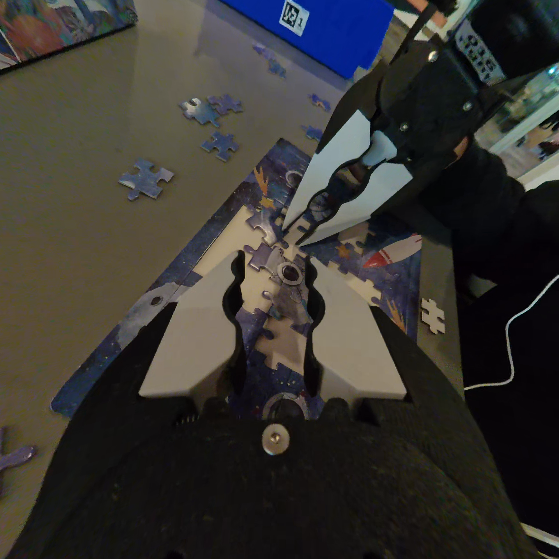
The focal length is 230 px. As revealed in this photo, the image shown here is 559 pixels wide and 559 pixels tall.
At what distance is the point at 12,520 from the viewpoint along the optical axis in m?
0.092

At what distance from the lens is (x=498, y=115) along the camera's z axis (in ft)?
11.270

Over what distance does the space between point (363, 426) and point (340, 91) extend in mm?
507

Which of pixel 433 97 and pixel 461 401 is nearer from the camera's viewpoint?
pixel 461 401

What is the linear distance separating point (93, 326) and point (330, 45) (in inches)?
20.95

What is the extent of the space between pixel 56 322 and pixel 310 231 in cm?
17.4

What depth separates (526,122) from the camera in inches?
106.88

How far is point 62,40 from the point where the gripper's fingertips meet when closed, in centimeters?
26.5

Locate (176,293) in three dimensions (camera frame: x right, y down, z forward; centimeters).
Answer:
(-6.7, 0.9, 15.3)

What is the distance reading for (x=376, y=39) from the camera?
0.381 meters

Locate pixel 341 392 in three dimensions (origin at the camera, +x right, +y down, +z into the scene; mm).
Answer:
(18, 32, 67)

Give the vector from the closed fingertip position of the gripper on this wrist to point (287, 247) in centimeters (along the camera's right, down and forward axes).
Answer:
(0.7, -1.4, 5.4)

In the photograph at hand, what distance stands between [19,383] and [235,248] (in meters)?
0.136

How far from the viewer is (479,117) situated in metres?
0.161

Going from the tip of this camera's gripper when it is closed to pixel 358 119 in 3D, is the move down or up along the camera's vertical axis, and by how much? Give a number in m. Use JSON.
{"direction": "up", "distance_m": 0.101}

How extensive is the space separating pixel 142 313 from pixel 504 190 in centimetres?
41.5

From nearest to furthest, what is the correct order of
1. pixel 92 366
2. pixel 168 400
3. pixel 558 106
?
pixel 168 400
pixel 92 366
pixel 558 106

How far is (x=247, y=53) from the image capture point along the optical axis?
13.02 inches

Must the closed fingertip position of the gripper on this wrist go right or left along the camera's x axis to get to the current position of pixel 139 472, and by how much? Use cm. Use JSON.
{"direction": "left", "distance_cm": 2.7}

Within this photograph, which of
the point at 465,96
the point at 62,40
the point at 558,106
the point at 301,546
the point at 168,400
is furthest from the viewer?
the point at 558,106

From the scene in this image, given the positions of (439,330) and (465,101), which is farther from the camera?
(439,330)

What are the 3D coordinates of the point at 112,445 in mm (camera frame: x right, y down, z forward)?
(-37, 37, 52)

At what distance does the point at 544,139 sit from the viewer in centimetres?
342.9

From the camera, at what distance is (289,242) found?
0.691 feet

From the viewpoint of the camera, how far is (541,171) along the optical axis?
2.142 meters

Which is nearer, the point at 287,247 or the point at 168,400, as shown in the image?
the point at 168,400

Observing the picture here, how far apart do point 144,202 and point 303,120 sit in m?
0.247
